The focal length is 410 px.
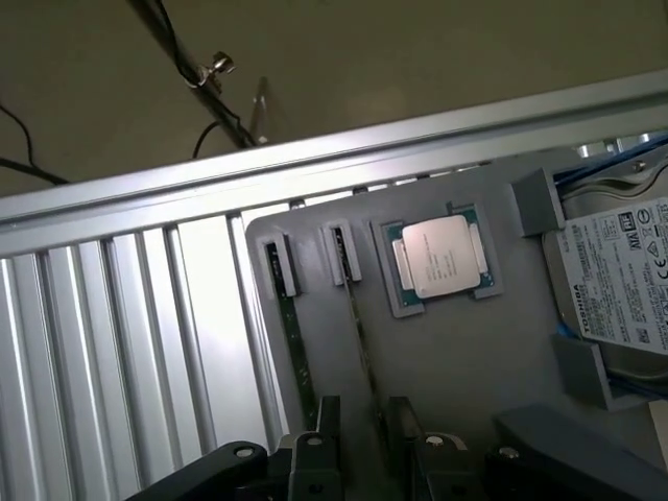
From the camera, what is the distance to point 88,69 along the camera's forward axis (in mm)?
1179

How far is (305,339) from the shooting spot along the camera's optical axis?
0.240 meters

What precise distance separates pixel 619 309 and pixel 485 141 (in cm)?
12.6

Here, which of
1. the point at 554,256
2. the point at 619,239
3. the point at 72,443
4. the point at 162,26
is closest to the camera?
the point at 619,239

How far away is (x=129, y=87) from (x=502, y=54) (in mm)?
1079

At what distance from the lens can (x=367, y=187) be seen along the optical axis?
25.5cm

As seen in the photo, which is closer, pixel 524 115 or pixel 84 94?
pixel 524 115

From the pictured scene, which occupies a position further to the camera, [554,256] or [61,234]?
[61,234]

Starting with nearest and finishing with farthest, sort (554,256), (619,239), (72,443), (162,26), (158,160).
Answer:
(619,239) → (554,256) → (72,443) → (162,26) → (158,160)

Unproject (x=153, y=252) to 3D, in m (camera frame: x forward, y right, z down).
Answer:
(0.254, -0.111, -0.002)

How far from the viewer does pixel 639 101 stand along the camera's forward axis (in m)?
0.258

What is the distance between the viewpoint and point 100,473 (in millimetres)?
243

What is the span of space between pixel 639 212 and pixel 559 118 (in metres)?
0.125

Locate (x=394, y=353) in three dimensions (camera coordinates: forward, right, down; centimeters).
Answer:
(23.9, 3.5, 5.7)

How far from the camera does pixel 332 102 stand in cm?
116.1

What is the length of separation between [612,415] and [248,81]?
117.5cm

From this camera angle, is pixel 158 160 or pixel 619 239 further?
pixel 158 160

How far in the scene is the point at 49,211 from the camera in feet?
0.833

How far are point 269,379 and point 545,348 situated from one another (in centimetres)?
16.4

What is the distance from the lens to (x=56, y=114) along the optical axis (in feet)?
3.817

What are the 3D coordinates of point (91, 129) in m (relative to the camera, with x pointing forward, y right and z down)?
(1.156, -0.687, -0.357)

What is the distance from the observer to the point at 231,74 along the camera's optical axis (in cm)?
117.3

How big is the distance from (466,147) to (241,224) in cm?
14.9
